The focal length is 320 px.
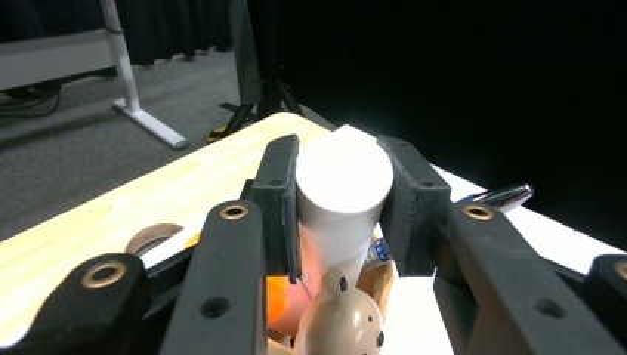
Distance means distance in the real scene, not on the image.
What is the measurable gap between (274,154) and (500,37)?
2.879ft

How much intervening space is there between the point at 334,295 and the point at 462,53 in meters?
0.91

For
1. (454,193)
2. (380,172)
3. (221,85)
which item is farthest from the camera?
(221,85)

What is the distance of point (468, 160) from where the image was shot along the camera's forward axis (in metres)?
0.94

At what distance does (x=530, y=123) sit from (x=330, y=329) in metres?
0.90

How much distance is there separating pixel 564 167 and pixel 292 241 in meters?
0.94

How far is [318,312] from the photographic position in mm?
97

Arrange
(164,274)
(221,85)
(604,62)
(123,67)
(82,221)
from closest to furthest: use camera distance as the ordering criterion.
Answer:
(164,274) → (82,221) → (604,62) → (123,67) → (221,85)

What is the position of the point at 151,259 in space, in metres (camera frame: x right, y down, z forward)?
(-0.111, 0.056, 0.220)

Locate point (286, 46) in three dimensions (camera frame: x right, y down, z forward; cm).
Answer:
(-10.5, -50.1, 122.1)

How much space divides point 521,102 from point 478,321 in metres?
0.90

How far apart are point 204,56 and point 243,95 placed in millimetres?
1187

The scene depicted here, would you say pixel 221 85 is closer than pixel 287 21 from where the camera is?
No

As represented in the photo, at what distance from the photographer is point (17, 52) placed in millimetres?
1138

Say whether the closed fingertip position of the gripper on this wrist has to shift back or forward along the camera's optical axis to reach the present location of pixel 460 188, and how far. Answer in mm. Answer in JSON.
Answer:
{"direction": "forward", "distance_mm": 211}

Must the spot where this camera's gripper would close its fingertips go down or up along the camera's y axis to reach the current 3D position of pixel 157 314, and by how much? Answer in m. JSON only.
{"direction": "down", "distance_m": 0.025}

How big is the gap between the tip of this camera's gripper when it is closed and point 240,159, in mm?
252

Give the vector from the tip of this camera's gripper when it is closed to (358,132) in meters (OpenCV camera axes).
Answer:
(0.044, -0.057, 0.273)

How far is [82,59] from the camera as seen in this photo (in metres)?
1.31

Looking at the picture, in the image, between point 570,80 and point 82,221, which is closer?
point 82,221

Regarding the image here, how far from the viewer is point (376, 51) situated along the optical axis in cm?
100.2

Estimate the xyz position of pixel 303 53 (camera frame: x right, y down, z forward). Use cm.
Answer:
(-3.7, -47.1, 121.7)

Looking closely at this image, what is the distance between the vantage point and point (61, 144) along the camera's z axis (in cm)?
133.8

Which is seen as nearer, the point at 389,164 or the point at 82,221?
the point at 389,164

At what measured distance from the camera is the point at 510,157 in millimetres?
856

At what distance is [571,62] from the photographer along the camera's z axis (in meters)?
0.70

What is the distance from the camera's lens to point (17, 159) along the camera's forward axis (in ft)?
4.07
